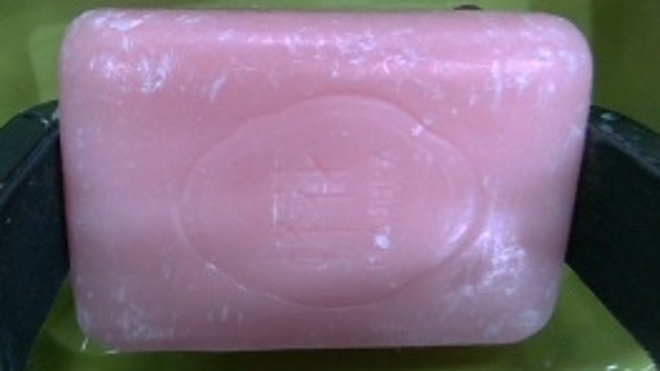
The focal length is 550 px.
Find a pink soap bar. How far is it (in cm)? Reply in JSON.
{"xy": [324, 159], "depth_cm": 6.9}
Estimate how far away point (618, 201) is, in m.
0.072
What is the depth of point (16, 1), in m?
0.094
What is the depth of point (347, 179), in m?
0.070
